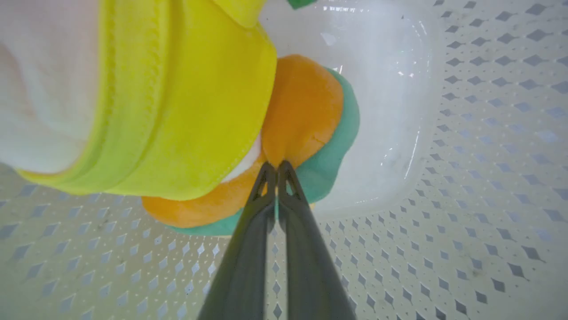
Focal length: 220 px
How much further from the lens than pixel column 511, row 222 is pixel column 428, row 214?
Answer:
Approximately 2.3 inches
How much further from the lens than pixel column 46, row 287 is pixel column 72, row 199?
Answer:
Approximately 0.8 inches
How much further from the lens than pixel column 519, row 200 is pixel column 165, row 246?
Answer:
Approximately 2.3 inches
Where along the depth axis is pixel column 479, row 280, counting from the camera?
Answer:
Approximately 5.1 inches
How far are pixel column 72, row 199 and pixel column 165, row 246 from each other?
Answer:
Approximately 2.9 inches
